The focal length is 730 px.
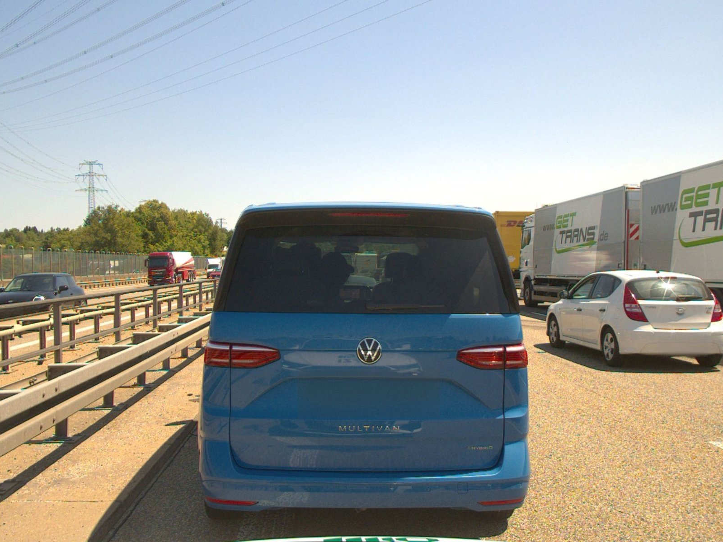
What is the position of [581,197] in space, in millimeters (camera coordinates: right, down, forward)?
(6898, -2199, 23064)

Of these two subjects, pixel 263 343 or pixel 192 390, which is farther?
pixel 192 390

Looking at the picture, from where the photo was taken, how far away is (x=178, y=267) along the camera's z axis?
7659 cm

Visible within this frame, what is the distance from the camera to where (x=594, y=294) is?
12.7 m

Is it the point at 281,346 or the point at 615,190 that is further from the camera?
the point at 615,190

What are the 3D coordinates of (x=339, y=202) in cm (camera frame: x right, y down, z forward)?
(-13, -39, 438)

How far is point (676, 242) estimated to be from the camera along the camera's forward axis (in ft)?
56.1

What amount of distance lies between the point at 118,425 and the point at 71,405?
5.03 ft

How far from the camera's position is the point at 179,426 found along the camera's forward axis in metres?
6.66

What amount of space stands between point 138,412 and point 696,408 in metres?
5.95

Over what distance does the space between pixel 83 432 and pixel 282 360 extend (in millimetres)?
3409

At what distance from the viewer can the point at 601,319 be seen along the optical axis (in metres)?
12.2

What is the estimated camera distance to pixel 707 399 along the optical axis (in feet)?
28.6

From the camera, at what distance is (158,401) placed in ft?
25.6

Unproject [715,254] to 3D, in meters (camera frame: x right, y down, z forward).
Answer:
(7.40, -0.32, 15.47)

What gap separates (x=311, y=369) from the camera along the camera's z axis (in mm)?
3767

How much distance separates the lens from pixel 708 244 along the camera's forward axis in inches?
618

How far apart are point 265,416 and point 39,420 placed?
1.69 m

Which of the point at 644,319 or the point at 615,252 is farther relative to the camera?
the point at 615,252

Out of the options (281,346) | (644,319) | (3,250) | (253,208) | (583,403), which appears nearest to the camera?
(281,346)

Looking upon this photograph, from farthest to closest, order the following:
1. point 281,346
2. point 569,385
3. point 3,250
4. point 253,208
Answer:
point 3,250 > point 569,385 > point 253,208 > point 281,346

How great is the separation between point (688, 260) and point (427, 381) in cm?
1455

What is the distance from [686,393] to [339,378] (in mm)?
6840
